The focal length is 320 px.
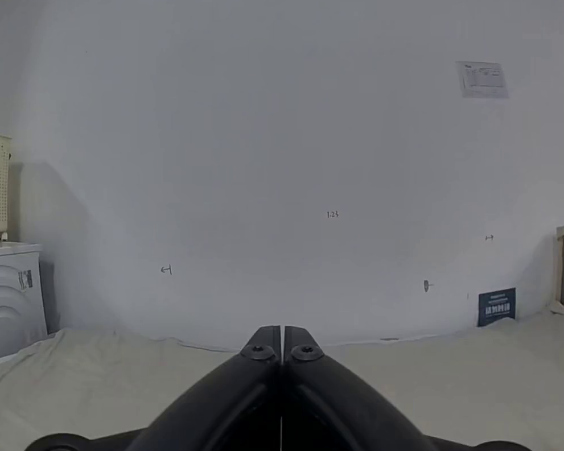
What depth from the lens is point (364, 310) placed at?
114.2 centimetres

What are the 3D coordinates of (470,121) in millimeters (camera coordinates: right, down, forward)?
(744, -391, 1084)

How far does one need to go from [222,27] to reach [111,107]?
0.60 metres

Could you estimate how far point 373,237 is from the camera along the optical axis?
113.6cm

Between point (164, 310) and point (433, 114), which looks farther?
point (164, 310)

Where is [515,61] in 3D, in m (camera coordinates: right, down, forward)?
(1.031, -0.687, 1.044)

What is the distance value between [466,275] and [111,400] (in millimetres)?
1218

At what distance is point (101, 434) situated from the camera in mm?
520

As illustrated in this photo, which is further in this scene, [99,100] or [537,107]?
[99,100]

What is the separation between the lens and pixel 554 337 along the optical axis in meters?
0.76

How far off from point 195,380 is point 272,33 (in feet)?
4.16

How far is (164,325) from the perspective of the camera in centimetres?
122.1

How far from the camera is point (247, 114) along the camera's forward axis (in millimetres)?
1172

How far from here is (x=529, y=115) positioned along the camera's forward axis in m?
1.05

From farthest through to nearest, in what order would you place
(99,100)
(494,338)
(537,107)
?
(99,100) → (537,107) → (494,338)

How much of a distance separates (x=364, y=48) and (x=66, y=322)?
1795 millimetres

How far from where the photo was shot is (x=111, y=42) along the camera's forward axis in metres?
1.23

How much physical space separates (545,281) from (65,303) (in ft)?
6.94

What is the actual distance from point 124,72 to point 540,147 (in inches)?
72.50

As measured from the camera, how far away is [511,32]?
3.403ft

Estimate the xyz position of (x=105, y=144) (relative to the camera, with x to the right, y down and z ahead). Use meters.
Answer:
(-0.771, -0.335, 1.241)

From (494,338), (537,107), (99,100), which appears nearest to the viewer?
(494,338)
